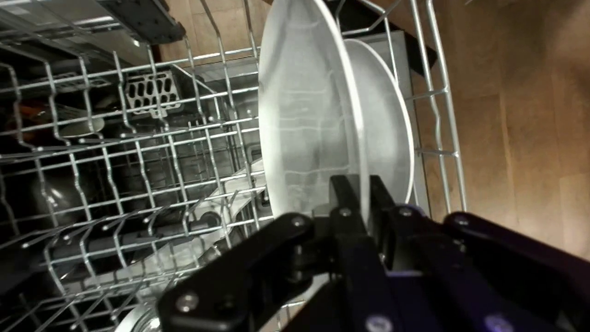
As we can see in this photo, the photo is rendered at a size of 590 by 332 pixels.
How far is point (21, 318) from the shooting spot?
1.352ft

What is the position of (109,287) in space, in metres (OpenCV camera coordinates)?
(-0.242, 0.156, 0.435)

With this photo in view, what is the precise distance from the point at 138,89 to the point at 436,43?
50.1 cm

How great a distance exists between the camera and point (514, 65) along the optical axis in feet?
3.41

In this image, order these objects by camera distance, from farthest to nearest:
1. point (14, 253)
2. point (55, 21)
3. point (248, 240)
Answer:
point (14, 253) > point (55, 21) > point (248, 240)

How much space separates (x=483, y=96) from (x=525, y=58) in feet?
0.56

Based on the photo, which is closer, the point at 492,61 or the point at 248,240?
the point at 248,240

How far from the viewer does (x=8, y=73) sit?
41.6cm

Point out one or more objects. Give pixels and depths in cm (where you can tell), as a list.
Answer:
- dishwasher rack (451, 124): 30.7 cm
- held plate (307, 106)

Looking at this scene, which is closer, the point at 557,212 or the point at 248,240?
the point at 248,240

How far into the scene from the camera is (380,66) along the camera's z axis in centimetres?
28.3

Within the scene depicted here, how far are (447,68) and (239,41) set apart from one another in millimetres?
637

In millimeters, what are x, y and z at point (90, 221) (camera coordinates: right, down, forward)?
(-272, 72, 445)

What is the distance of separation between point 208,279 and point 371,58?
0.25 meters

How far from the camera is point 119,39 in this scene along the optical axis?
0.44 meters

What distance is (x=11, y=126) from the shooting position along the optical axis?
45.5cm

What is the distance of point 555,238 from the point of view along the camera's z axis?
1.11 metres

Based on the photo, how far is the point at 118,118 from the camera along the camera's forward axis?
49.2cm
